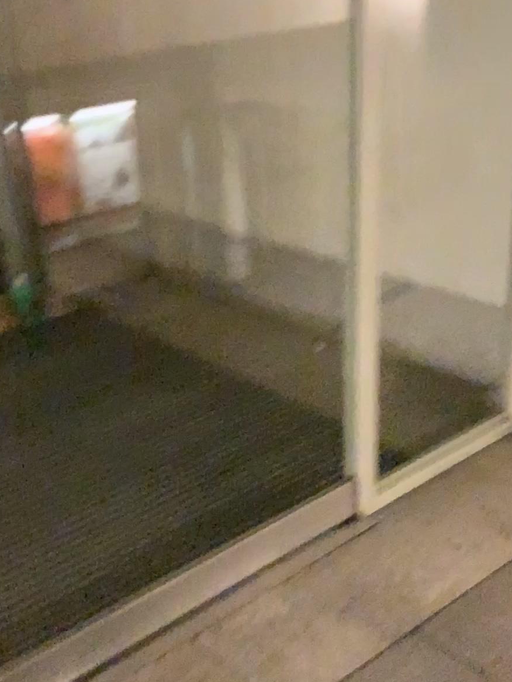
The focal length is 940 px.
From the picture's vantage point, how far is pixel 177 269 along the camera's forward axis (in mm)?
4094

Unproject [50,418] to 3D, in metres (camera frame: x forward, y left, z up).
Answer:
(2.96, 0.65, -0.25)

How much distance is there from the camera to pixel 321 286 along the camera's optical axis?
346 cm

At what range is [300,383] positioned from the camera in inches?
123

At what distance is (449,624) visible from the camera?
2018 mm

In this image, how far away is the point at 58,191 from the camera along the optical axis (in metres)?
4.28

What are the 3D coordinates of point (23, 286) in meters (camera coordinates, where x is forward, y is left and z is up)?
(3.71, 0.92, 0.21)

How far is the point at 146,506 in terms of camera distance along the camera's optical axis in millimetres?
2481

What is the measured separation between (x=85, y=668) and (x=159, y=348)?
168 centimetres

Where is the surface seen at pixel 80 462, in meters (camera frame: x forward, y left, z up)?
(2.70, 0.51, -0.35)

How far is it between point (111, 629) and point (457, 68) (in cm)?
184

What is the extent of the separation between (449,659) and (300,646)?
0.31m

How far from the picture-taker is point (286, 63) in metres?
3.29

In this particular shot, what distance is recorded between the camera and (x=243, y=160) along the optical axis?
11.7 feet

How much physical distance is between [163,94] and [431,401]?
1.75m

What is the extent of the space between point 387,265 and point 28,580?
61.3 inches

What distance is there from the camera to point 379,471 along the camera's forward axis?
102 inches

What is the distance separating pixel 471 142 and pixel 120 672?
1.77 m
